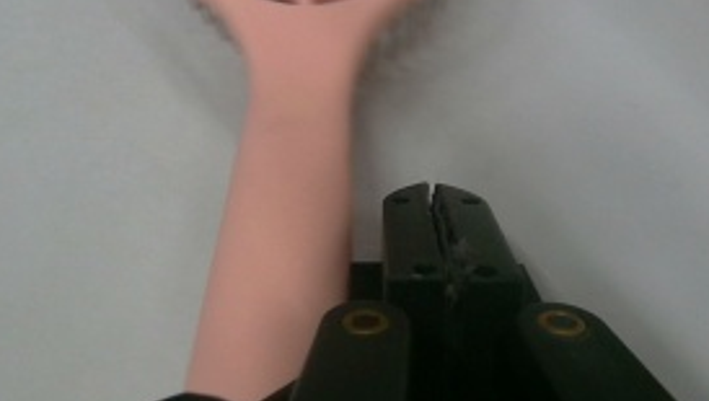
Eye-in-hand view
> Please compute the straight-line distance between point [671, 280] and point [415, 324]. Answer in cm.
7.1
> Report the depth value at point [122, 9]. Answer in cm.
14.2
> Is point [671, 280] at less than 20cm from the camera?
yep
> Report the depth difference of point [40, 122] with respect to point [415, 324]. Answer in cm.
5.8
